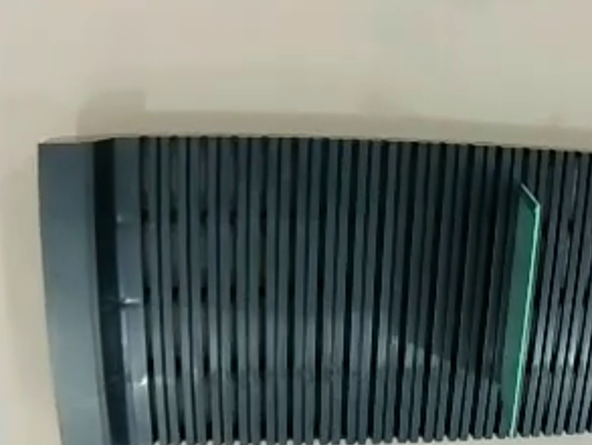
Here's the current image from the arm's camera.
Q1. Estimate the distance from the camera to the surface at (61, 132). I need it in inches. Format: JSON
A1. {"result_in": 15.4}

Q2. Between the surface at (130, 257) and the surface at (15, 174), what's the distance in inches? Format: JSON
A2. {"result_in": 3.4}

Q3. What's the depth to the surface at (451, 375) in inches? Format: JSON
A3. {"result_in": 16.1}

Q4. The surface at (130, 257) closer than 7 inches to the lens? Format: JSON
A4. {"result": false}

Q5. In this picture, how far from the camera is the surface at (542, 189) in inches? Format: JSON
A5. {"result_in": 15.2}

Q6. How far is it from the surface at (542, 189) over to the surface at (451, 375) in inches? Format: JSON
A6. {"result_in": 4.8}

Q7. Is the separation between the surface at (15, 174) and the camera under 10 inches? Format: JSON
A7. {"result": false}

